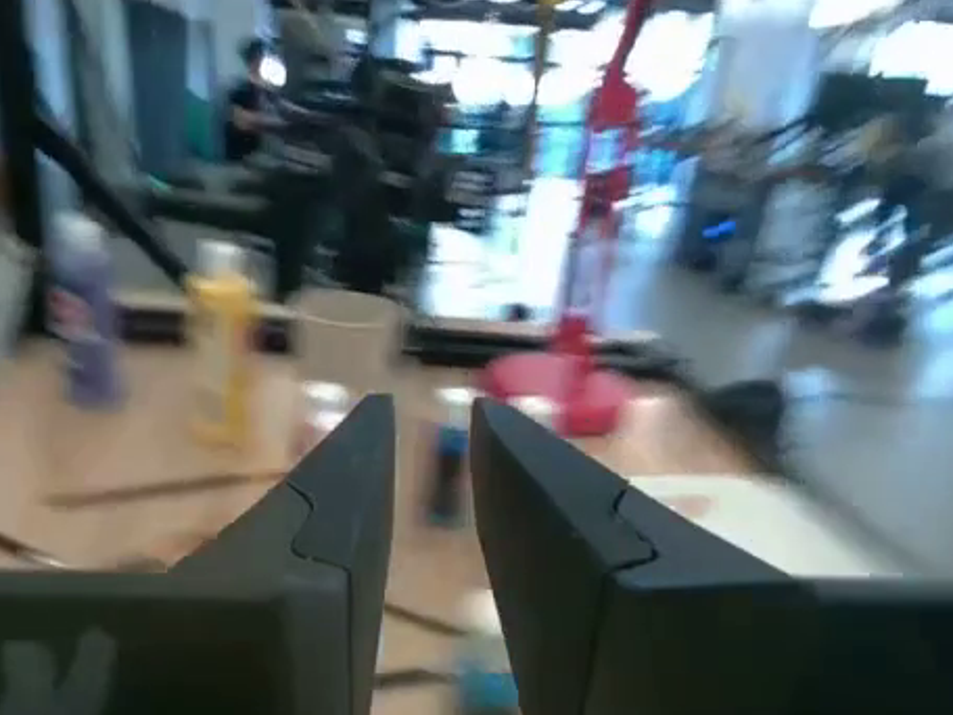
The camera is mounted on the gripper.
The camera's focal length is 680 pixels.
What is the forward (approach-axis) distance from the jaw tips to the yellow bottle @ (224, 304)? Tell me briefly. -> Looks like 403 millimeters.
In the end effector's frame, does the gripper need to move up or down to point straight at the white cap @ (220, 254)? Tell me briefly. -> Go down.
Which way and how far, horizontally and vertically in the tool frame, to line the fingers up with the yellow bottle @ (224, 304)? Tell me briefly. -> Go 129 millimeters to the left and 93 millimeters down.
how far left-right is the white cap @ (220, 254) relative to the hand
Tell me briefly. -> Maybe 133 millimeters to the left.
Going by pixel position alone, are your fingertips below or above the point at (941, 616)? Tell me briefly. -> The fingertips appear above the point at (941, 616) in the picture.
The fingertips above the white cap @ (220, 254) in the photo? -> No.
